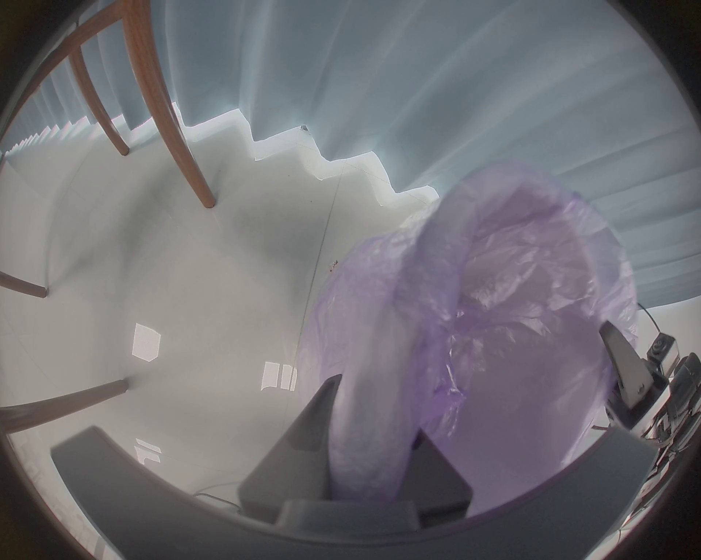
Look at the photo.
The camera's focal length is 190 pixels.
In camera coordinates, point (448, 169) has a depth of 17.6in.
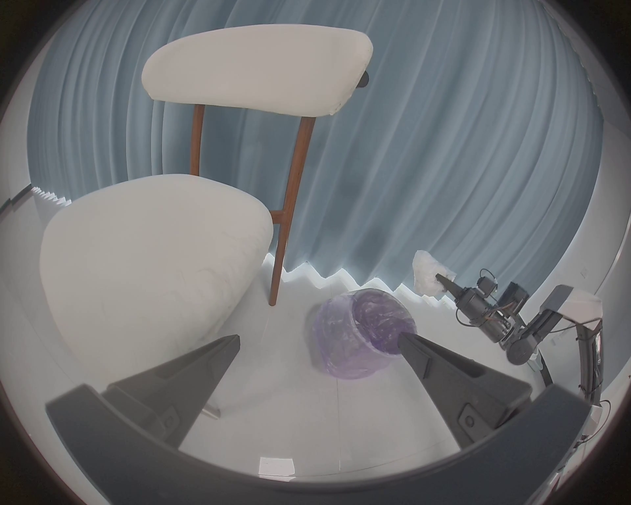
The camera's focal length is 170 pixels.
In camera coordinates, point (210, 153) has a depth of 18.9in.
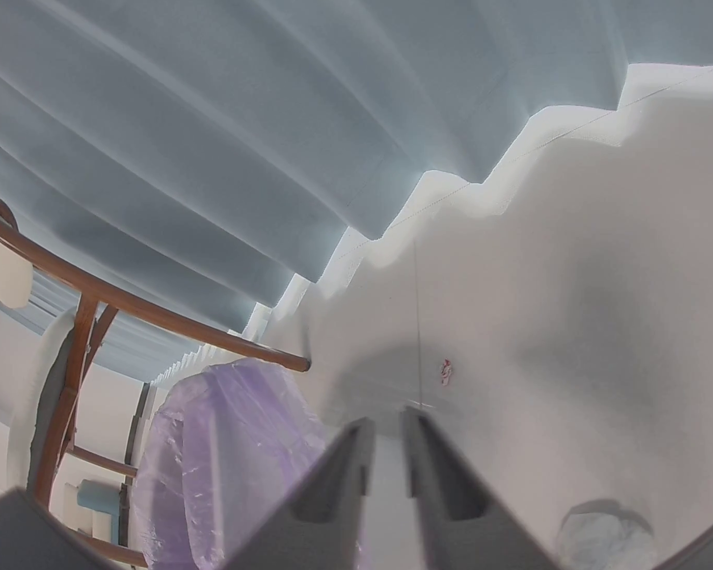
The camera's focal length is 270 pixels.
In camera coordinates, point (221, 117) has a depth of 11.5in.
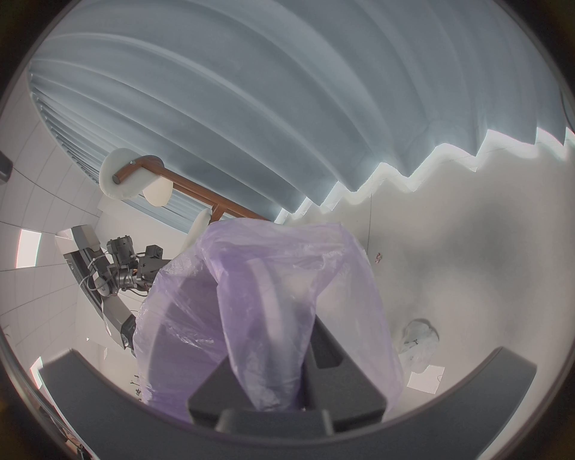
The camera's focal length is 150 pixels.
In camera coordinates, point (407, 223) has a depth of 14.9in.
